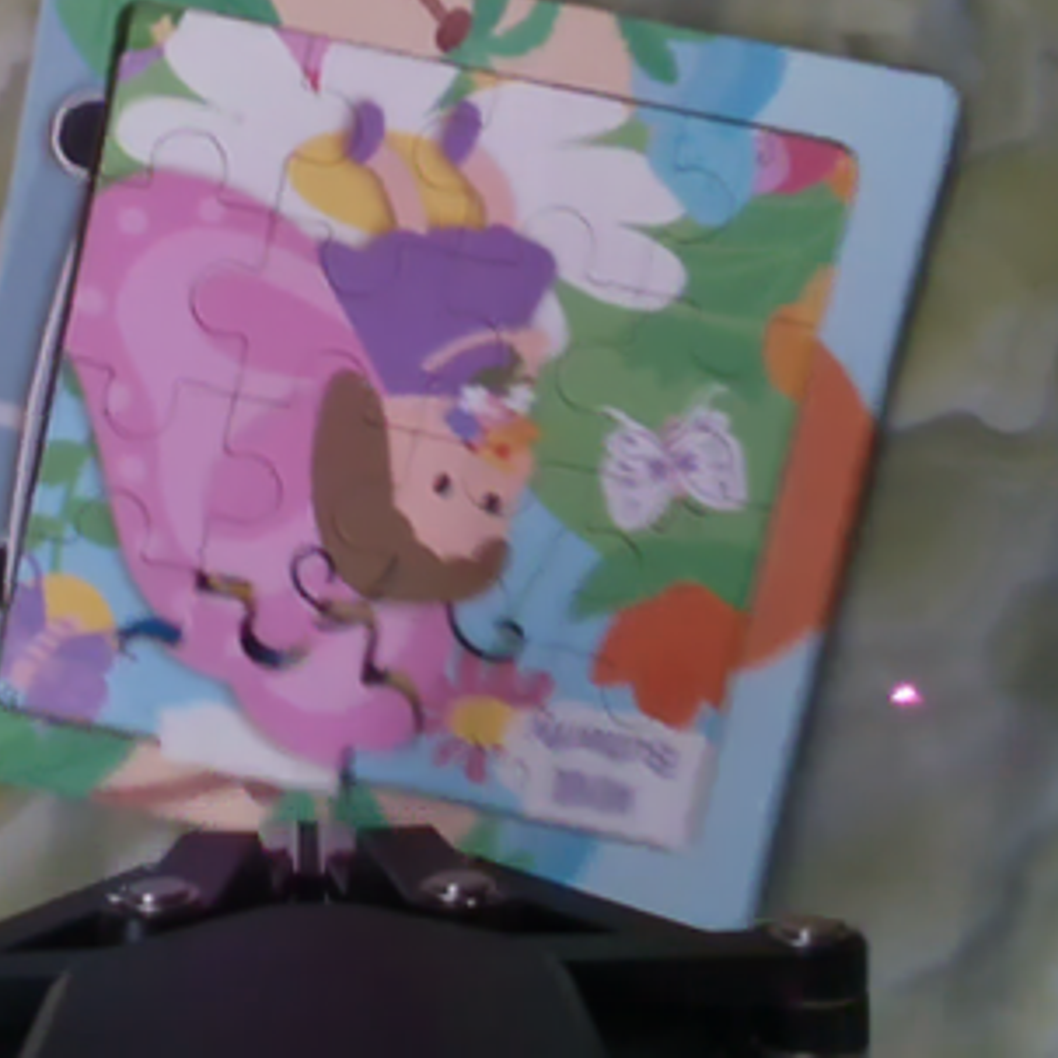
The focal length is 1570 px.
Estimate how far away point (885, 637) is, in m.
0.274
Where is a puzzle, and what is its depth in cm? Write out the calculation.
Pixel: (434, 375)
Edges: (61, 358), (769, 507)
Apparent size = √((769 - 61)² + (507 - 358)²) = 724 px
True size ≈ 12.2 cm
Distance from the camera = focal length × true size / apparent size = 1570 × 12.2 / 724 = 26.5 cm
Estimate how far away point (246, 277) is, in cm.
26.2
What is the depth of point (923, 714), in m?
0.275
